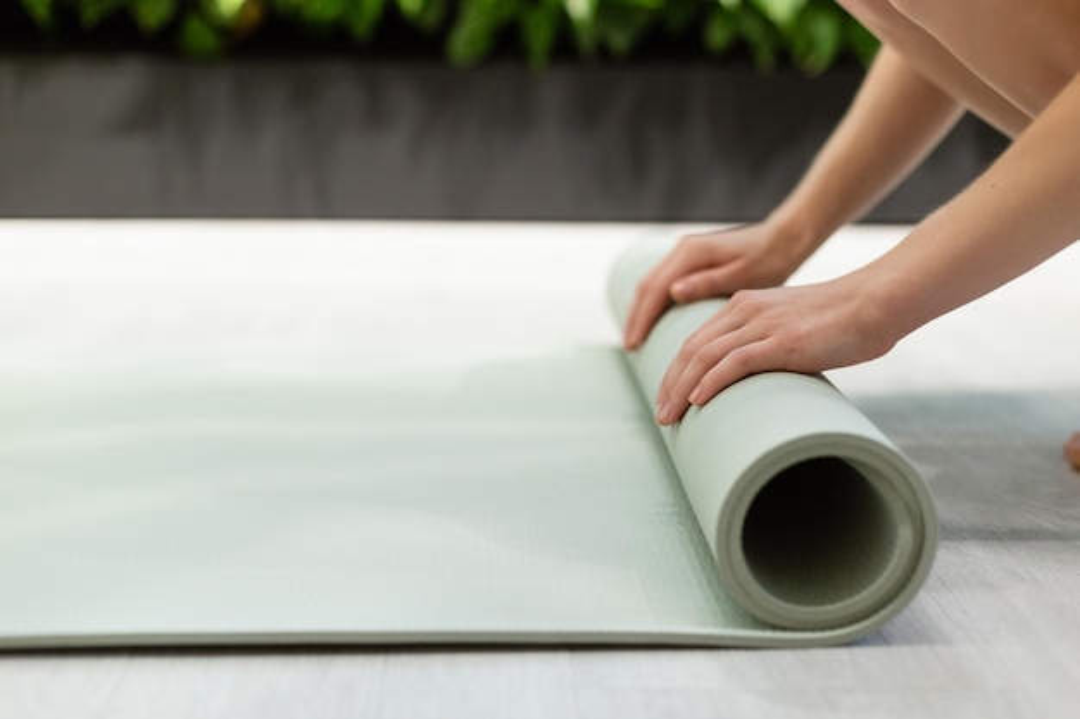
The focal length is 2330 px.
Question: Please report the distance between the lens and the rolled yoga mat at [789, 485]. Use metres.
Answer: 1.76

